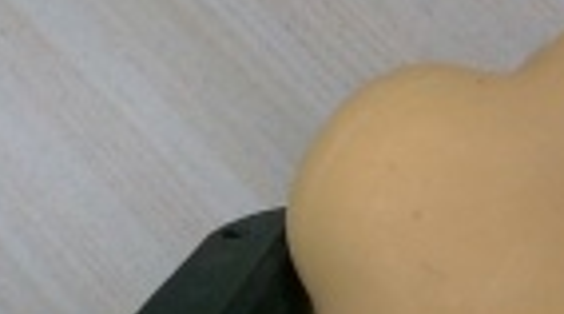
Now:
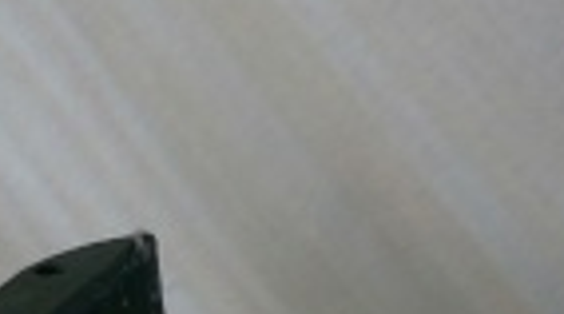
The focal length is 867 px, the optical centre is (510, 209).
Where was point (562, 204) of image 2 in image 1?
hidden
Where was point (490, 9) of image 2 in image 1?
[289, 82]
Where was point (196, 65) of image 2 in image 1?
[36, 151]
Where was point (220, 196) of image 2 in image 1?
[63, 263]
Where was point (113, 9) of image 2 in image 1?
out of view
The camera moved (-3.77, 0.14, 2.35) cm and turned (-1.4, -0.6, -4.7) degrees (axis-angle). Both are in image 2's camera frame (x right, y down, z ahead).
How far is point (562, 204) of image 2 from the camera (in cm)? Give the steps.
Same point in image 1: hidden, so can't triangulate
Depth by eye ≈ 15.3 cm
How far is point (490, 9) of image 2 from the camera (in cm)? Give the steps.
Same point in image 1: (289, 82)
Lens distortion: small
Without the rotation = (289, 82) rotated by (1.4, 0.6, 4.7) degrees = (310, 43)
Parallax in x = 310 − 490 = -180 px
Pixels from centre = 310 − 510 = -200 px
Depth = (focal length × move right − pixels from centre × move ahead) ÷ parallax = (867 × (-3.77) − (-200) × 2.35) ÷ (-180) = (-3268.59 − (-470)) ÷ (-180) = -2798.59 ÷ (-180) = 15.5 cm
